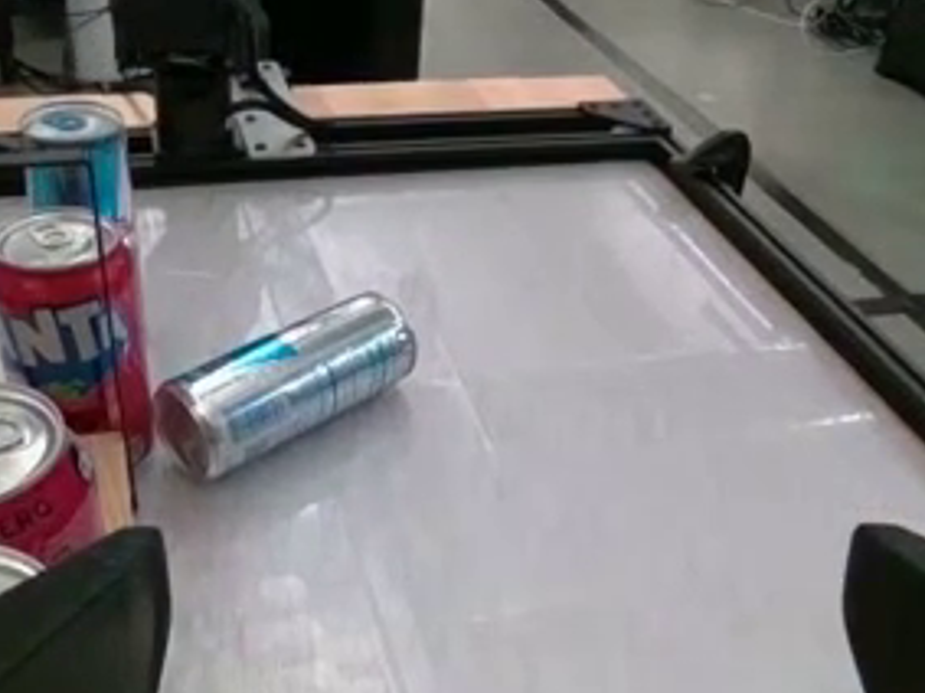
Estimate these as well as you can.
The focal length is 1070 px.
Suppose the silver can at (289, 380) stays put and the standing red can at (73, 315) gets nudged away from it. Seen from the camera, does the standing red can at (73, 315) slide left or right? Format: JSON
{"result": "left"}
To push the standing red can at (73, 315) closer to the silver can at (289, 380), which way in the camera image should the gripper shove it, right or left? Format: JSON
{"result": "right"}
